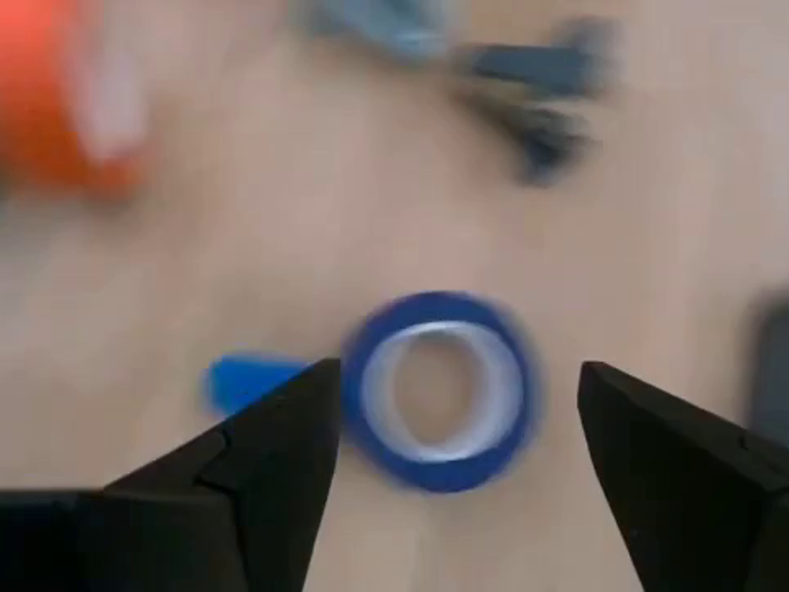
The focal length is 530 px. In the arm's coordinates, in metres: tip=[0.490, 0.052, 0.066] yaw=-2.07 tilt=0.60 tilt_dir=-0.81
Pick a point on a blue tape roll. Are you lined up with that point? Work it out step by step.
Blue tape roll: at (446, 467)
Going straight down, the gripper lands at: (404, 395)
Error right in the image ≈ 0.008 m
Error up in the image ≈ -0.022 m
Image right, in the arm's axes = (cos(yaw), sin(yaw)) = (cos(-2.07), sin(-2.07)) = (-0.479, -0.878)
Image up, in the arm's axes = (-sin(yaw), cos(yaw)) = (0.878, -0.479)
Move = error right × image right + error up × image up = 0.008 × (-0.479, -0.878) + (-0.022) × (0.878, -0.479) = (-0.023, 0.004) m
Target = tip + move = (0.490, 0.052) + (-0.023, 0.004) = (0.467, 0.056) m
Length of the move = √((-0.023)² + 0.004²) = 0.023 m
Lined up (within 0.02 m)? 0.023 ≥ 0.02, so no
